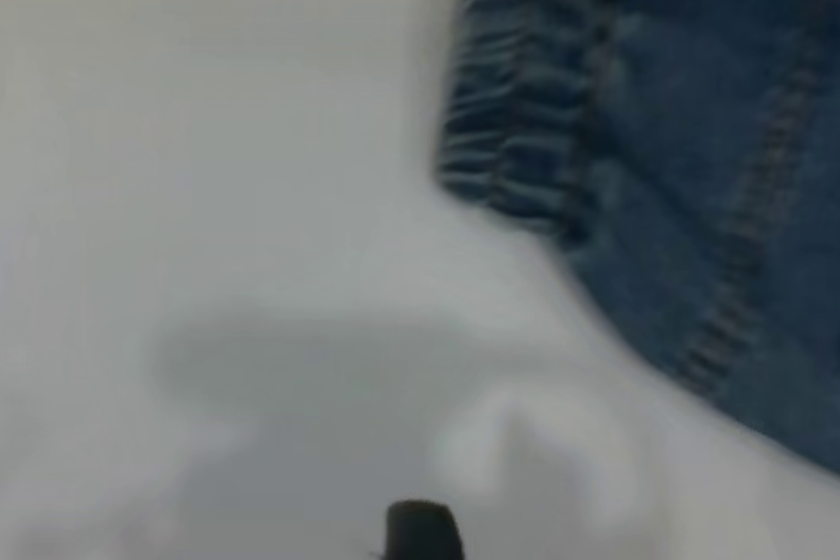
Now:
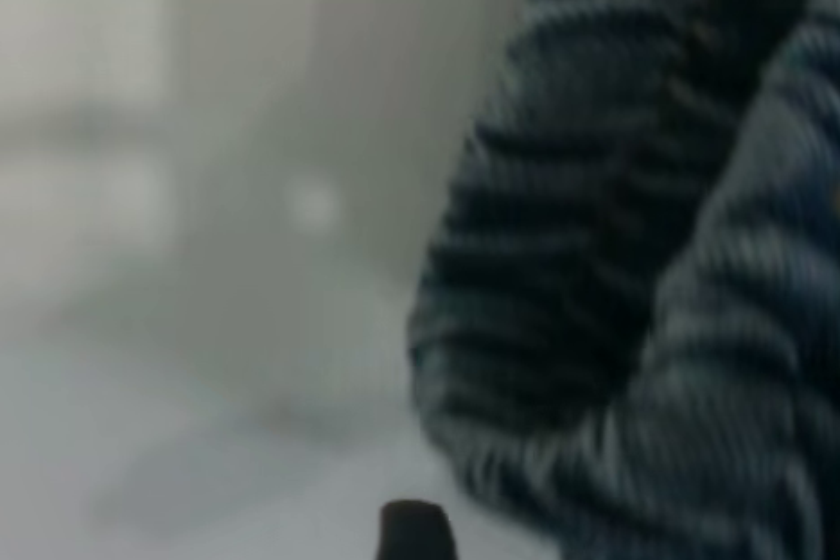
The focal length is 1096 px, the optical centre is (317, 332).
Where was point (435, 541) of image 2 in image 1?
on the gripper
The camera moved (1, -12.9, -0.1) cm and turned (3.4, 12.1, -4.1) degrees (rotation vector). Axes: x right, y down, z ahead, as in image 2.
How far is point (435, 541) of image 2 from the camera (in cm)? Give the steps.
Same point in image 1: it moves with the camera, so can't triangulate
Depth by eye: about 11.4 cm
